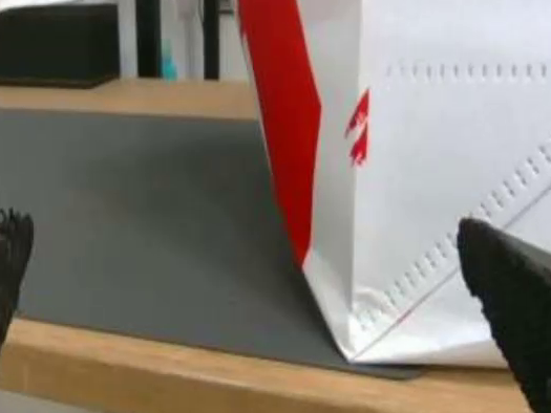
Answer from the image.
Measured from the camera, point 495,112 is 232 millimetres away.
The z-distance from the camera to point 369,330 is 257 millimetres.
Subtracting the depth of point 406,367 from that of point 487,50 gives -38 millimetres.
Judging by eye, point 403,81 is 231 millimetres from the camera.
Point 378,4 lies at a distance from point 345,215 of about 72 millimetres.
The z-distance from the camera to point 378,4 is 224 millimetres.
